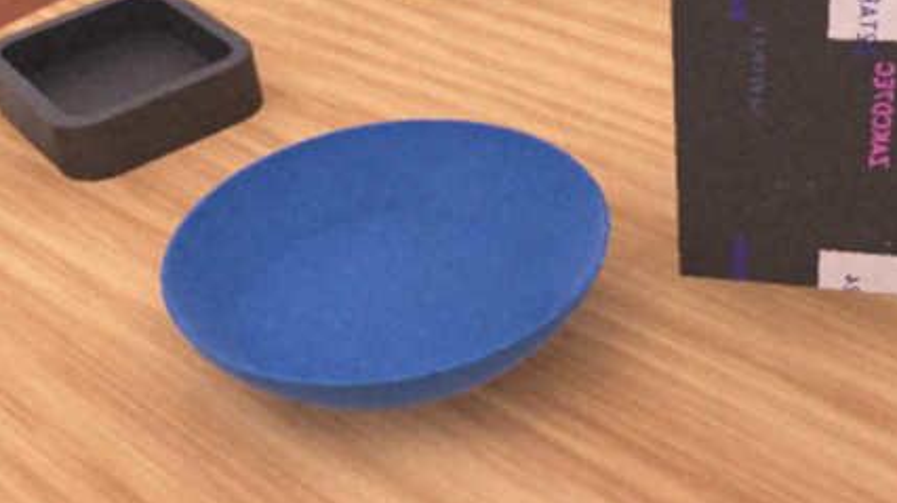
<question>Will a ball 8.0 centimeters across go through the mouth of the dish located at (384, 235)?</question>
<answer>Yes</answer>
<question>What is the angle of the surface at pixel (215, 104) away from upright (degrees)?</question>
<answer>0</answer>
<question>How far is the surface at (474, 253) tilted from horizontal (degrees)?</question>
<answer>0</answer>
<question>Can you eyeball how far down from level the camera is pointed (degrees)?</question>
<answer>35</answer>
